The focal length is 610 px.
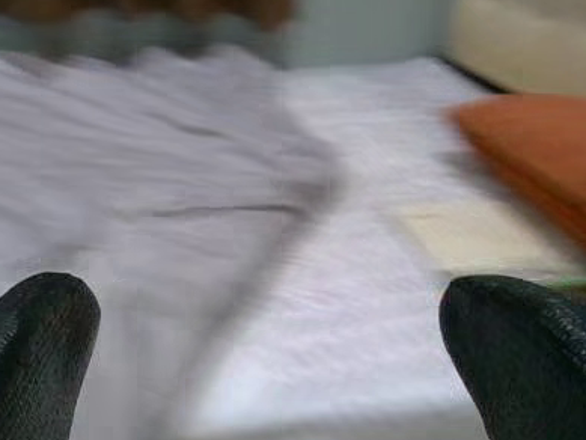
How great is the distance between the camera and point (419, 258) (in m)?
0.659

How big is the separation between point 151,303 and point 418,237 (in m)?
0.328

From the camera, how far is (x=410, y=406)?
0.494 m

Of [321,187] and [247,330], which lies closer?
[247,330]

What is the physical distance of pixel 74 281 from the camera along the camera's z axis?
3.71 inches

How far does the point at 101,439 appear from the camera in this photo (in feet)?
1.386

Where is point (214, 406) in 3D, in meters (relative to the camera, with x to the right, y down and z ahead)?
(-0.061, 0.143, 0.455)

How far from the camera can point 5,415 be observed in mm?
62

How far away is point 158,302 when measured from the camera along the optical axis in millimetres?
511

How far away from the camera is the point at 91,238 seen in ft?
1.988

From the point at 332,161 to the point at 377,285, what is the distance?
268 mm

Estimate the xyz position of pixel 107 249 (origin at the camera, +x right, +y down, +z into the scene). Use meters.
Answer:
(-0.179, 0.028, 0.566)

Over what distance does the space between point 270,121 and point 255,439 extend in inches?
22.60

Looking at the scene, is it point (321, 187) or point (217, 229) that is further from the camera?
point (321, 187)

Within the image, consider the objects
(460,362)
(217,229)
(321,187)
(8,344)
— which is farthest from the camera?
(321,187)

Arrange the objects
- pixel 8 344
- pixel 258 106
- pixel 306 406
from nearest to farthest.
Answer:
pixel 8 344
pixel 306 406
pixel 258 106

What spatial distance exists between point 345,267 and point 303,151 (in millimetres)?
261

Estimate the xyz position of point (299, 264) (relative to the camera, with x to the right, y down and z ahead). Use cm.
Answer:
(0.5, 4.7, 63.6)

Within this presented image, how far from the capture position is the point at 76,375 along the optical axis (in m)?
0.090

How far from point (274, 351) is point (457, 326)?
1.391 ft

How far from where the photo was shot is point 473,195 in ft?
2.669

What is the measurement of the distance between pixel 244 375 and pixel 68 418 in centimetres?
41.4

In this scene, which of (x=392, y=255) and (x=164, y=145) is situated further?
(x=164, y=145)
